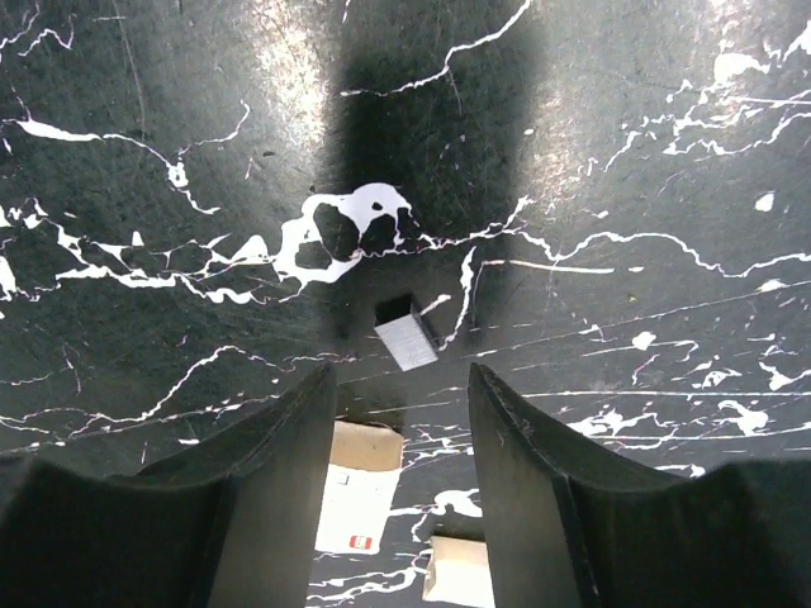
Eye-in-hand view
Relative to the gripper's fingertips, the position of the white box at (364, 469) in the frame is lower.
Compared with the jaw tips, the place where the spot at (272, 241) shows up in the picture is higher.
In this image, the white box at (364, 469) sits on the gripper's left.
